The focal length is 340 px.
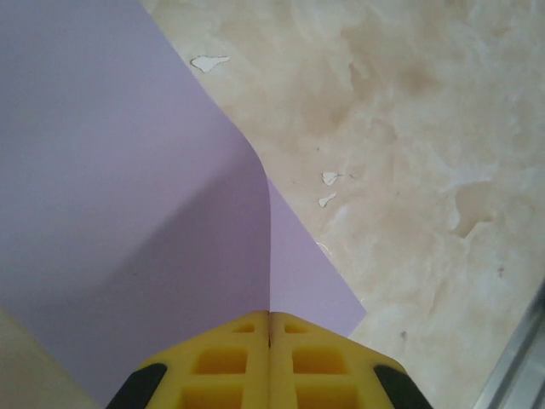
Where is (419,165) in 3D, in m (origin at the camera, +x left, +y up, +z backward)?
(-0.082, 0.022, -0.179)

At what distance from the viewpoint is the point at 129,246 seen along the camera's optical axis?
11.8cm

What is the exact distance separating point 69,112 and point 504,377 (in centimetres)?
25.2

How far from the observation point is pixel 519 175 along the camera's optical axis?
214mm

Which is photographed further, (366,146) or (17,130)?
(366,146)

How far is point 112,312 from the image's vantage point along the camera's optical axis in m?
0.114

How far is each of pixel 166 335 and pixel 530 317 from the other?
215 mm

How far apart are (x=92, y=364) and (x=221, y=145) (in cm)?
9.1

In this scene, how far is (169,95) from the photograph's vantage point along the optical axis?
129 millimetres

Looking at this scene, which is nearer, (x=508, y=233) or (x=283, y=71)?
(x=283, y=71)

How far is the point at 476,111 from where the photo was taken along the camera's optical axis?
20.3 cm

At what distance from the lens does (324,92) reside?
0.159m

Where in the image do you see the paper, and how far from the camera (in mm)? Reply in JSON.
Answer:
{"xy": [129, 170], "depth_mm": 121}

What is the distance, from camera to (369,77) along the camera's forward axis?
17.1 centimetres

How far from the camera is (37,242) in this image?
0.108 meters

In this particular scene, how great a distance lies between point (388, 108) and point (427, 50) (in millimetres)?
52

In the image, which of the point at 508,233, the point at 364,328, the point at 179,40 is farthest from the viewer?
the point at 508,233

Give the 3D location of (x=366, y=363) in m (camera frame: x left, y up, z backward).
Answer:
(-0.019, -0.030, -0.065)
